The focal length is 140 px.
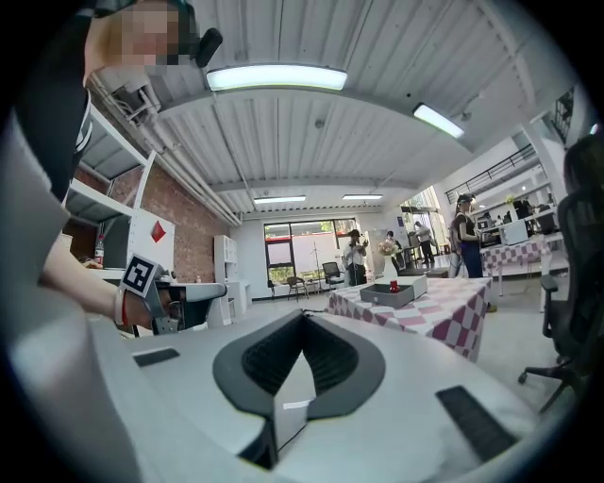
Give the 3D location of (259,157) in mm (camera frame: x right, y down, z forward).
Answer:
(-782, -1475, 2306)

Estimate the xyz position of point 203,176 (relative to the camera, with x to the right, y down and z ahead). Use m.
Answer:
(-2.070, -1.294, 2.488)

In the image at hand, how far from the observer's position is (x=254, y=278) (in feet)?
14.878

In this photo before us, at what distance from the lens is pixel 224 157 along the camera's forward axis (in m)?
2.129

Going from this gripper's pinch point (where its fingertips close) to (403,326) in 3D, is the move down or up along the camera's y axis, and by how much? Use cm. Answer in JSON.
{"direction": "down", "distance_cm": 21.8}

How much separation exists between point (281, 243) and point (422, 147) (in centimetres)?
478.9

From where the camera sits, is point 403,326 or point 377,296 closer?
point 403,326

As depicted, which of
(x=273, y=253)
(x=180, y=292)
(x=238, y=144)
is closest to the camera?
(x=180, y=292)

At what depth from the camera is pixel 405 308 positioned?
454 millimetres

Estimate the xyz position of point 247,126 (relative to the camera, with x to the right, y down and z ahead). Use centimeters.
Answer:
(-78.0, -159.9, 165.0)

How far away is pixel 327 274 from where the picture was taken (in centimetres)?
407.9

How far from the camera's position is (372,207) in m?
5.353

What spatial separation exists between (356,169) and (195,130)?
3138 millimetres

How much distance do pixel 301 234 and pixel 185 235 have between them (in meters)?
3.630

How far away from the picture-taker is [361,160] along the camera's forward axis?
8.738ft

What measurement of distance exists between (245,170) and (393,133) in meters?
2.844

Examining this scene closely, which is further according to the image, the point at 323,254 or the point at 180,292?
the point at 323,254

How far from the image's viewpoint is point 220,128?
5.113 ft

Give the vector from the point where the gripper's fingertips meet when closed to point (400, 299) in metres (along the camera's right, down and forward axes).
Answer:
(0.409, 0.197, 0.382)

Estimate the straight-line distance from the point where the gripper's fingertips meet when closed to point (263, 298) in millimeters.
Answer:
4895

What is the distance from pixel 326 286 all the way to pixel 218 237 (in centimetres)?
358.2

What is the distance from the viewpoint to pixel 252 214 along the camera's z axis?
4795 mm

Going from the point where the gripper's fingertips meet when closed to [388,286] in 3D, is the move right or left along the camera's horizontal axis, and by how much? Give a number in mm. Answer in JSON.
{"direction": "right", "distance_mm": 463}

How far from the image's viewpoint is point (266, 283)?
4561 millimetres

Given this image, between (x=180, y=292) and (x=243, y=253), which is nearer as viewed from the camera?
(x=180, y=292)

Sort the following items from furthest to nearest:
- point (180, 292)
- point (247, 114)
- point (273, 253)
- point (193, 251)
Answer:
point (273, 253) → point (193, 251) → point (247, 114) → point (180, 292)

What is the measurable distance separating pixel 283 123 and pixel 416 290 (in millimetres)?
2343
